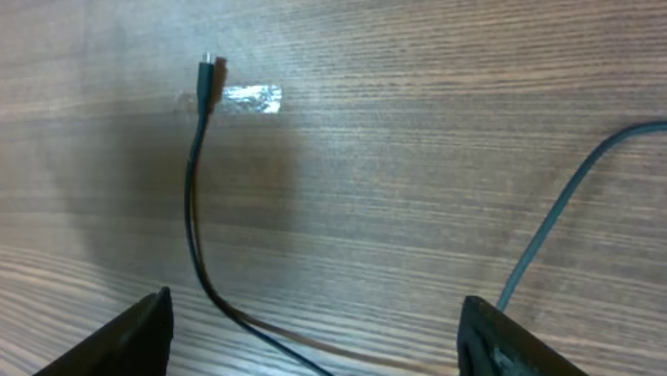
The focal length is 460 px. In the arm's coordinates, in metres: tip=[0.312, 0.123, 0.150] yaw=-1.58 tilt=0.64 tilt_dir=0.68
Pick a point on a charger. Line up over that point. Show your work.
Charger: at (189, 202)
Spot straight below the gripper: (446, 230)
Gap right in the picture ~ -0.175 m
Gap up in the picture ~ 0.008 m
Picture right, in the arm's axes = (cos(yaw), sin(yaw)) = (cos(-1.58), sin(-1.58)) = (-0.009, -1.000)
Picture up, in the arm's axes = (-sin(yaw), cos(yaw)) = (1.000, -0.009)
Move = gap right * picture right + gap up * picture up = -0.175 * (-0.009, -1.000) + 0.008 * (1.000, -0.009) = (0.010, 0.175) m
Goal = tip + move = (0.312, 0.123) + (0.010, 0.175) = (0.322, 0.298) m
Distance to move = sqrt(0.010**2 + 0.175**2) = 0.175 m
Lined up before the move (within 0.02 m)? 0.175 >= 0.02, so no
